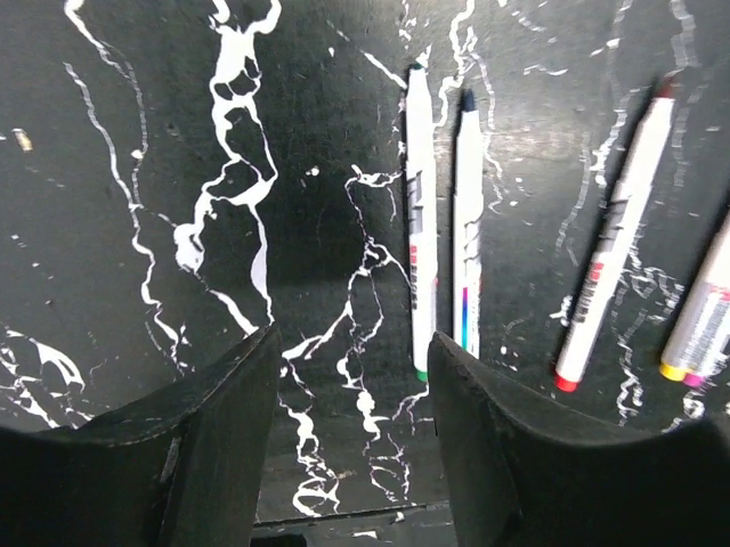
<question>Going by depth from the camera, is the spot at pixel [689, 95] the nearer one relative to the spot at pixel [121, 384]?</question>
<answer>yes</answer>
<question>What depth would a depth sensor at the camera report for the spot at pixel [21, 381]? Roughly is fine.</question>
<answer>20 centimetres</answer>
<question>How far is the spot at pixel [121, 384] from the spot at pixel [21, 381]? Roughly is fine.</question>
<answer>4 centimetres</answer>
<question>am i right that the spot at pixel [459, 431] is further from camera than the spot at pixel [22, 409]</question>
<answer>no</answer>
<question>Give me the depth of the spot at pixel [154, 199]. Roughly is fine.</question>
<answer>16 centimetres</answer>
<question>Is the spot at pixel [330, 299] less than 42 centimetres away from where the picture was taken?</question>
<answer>yes</answer>
